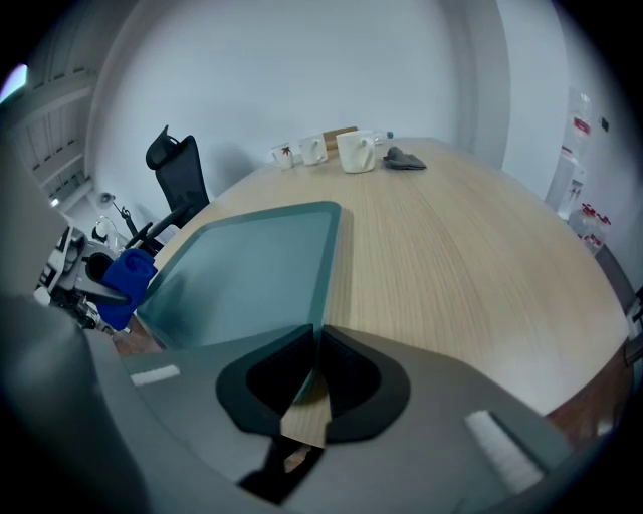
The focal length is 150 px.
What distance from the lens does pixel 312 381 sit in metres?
0.096

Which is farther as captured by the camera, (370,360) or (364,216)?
(364,216)

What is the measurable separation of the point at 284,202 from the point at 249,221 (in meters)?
0.081

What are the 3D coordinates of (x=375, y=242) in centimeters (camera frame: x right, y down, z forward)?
(5.8, -1.2, 15.7)

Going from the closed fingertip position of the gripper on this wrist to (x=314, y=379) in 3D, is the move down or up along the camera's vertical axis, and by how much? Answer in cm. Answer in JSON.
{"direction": "down", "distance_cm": 4.5}

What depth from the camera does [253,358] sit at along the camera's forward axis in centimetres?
6.1

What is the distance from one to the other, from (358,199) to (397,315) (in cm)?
18.7

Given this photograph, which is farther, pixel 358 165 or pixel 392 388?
pixel 358 165

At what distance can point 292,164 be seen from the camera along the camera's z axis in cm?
52.2

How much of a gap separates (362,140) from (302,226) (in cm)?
23.1

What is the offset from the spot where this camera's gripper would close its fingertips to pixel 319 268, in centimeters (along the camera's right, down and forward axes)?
(0.6, -3.8, 4.3)

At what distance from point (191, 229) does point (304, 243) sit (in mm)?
393

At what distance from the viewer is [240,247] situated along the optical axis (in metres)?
0.201

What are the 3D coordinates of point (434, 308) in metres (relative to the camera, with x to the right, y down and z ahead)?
(0.085, 0.041, 0.094)

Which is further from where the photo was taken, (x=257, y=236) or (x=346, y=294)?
(x=257, y=236)

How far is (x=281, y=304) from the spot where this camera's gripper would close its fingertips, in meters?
0.041

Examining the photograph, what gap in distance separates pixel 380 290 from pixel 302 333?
2.73 inches

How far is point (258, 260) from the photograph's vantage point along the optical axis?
173 mm

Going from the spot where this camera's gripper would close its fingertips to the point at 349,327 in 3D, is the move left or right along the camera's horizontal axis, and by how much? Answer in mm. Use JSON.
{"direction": "right", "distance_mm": 27}

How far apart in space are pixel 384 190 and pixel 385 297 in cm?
19.6

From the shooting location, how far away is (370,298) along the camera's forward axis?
0.115 meters

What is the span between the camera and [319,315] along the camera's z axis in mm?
124

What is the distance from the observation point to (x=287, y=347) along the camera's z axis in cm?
7.6

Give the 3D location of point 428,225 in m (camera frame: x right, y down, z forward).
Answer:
(0.126, -0.033, 0.155)

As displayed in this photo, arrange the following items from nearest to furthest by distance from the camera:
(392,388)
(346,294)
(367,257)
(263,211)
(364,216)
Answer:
(392,388), (346,294), (367,257), (364,216), (263,211)

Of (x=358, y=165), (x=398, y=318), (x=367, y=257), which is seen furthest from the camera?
(x=358, y=165)

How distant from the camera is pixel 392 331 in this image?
93 millimetres
